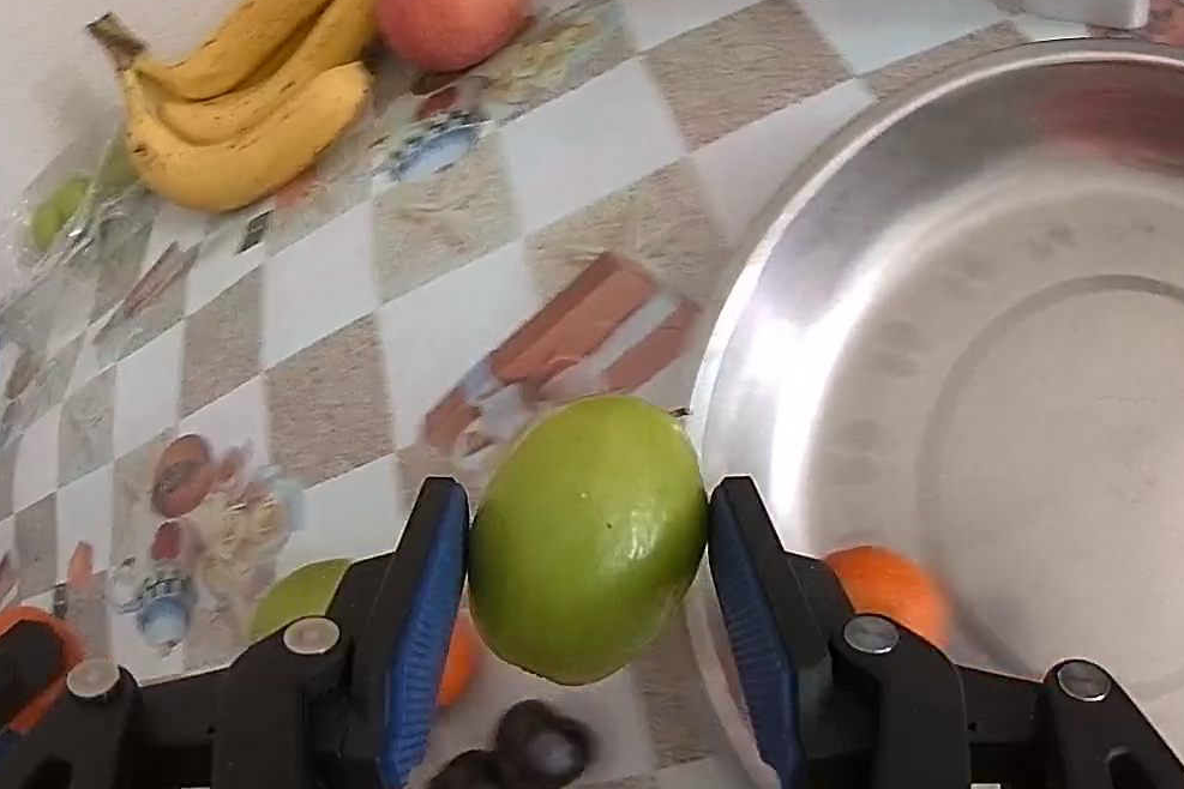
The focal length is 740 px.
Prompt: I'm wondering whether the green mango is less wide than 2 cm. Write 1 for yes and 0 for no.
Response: 0

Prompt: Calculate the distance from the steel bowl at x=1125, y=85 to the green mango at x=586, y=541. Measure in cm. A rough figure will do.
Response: I get 19 cm.

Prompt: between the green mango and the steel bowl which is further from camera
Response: The steel bowl is deeper.

